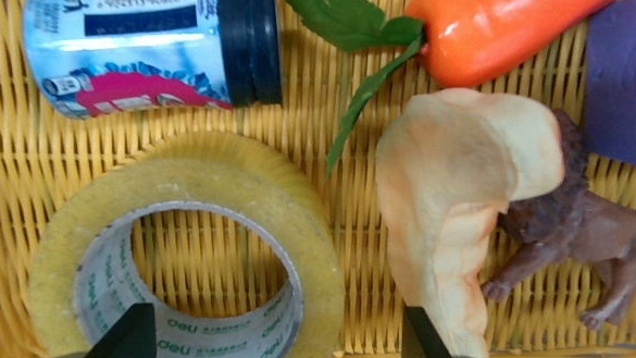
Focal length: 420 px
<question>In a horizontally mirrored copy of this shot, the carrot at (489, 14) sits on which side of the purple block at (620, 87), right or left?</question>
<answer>Right</answer>
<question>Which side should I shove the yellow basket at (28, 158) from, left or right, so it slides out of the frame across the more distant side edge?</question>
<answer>Left</answer>
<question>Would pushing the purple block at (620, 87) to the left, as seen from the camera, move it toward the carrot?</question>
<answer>Yes</answer>
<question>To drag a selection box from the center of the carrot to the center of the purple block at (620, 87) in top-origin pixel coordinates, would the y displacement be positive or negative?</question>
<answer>Positive</answer>
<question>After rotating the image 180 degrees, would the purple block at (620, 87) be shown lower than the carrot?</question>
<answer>No</answer>
